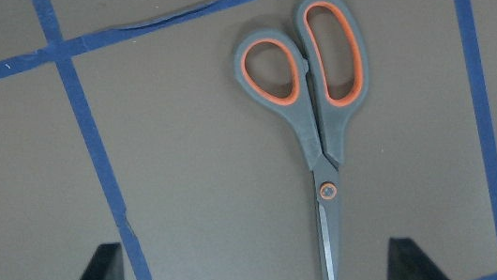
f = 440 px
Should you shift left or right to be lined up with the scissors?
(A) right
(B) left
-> A
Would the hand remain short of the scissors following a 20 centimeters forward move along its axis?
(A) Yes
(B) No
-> B
